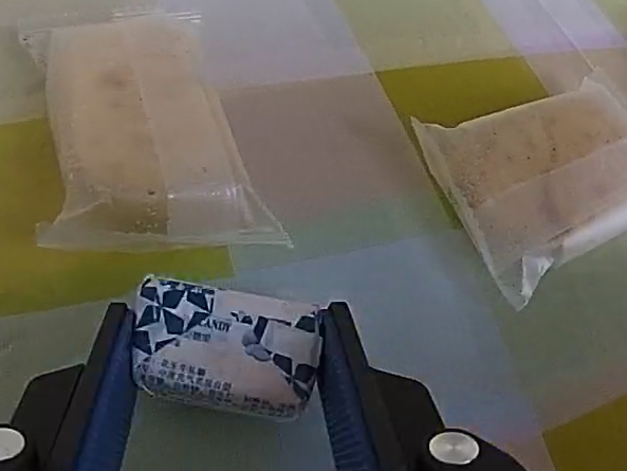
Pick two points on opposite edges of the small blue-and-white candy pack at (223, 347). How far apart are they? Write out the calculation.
True span ≈ 2.2 cm
Edge pixels: (213, 407), (234, 291)
Apparent span = √((234 − 213)² + (407 − 291)²) = 118 px
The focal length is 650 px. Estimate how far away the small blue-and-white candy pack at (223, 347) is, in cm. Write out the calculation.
Depth = focal length × true span / apparent span = 650 × 2.2 / 118 = 12.1 cm
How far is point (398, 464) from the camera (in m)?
0.073
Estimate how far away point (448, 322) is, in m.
0.141
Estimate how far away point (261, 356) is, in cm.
11.3
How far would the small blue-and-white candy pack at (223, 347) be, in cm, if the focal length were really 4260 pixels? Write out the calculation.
Depth = focal length × true span / apparent span = 4260 × 2.2 / 118 = 79.4 cm
